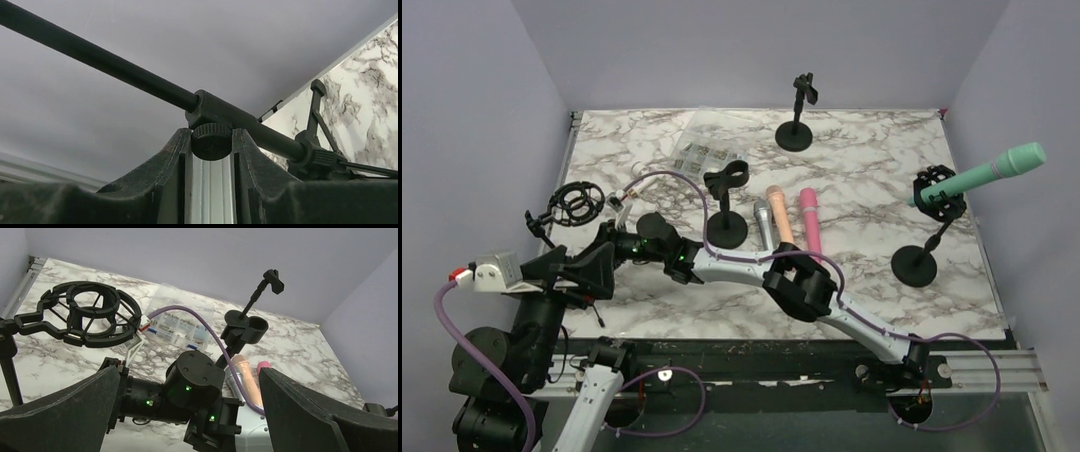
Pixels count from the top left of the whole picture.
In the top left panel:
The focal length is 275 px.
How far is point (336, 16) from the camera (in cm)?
30.2
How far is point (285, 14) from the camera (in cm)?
30.1
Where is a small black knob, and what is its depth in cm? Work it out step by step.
Pixel: (212, 146)
Edge pixels: (210, 123), (210, 160)
Size in pixels = 160 - 123 = 37 px
Physical size ≈ 1.9 cm
Depth = focal length × physical size / size in pixels = 275 × 1.9 / 37 = 14.1 cm
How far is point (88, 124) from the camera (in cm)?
42.5
